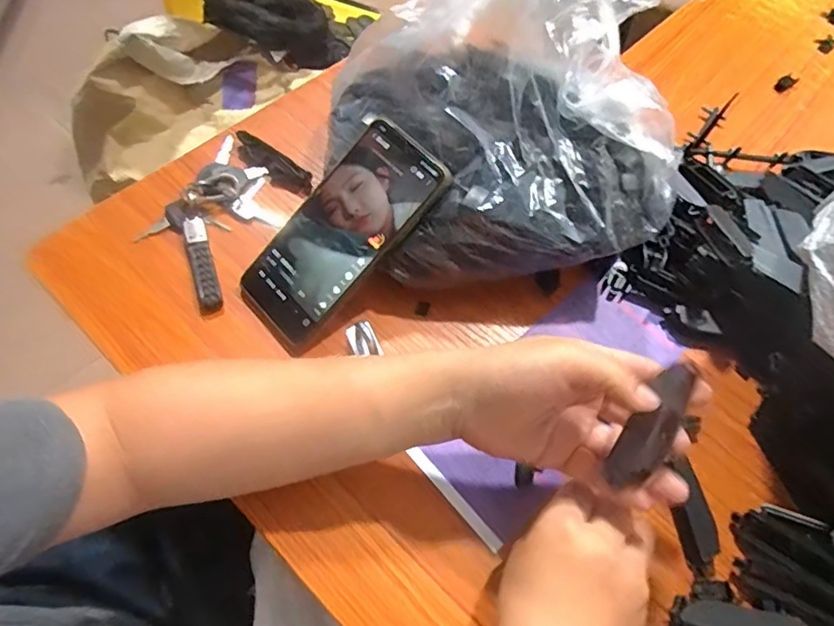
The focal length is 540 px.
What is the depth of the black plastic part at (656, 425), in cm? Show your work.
Edges: (688, 363), (619, 490)
Actual size across the line of sight: about 7.6 cm
Size in the image = sqrt((688 - 619)^2 + (490 - 363)^2) = 145 px
Distance from the camera = focal length * actual size / size in the image = 540 * 7.6 / 145 = 28.3 cm
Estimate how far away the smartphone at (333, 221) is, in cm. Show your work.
Edges: (418, 145), (264, 324)
Actual size across the line of sight: about 17.3 cm
Size in the image = sqrt((418 - 264)^2 + (324 - 145)^2) = 236 px
Distance from the camera = focal length * actual size / size in the image = 540 * 17.3 / 236 = 39.6 cm
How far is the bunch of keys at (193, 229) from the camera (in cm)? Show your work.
Edges: (230, 135), (203, 313)
Actual size across the line of sight: about 14.6 cm
Size in the image = sqrt((230 - 203)^2 + (313 - 135)^2) = 180 px
Distance from the camera = focal length * actual size / size in the image = 540 * 14.6 / 180 = 43.8 cm
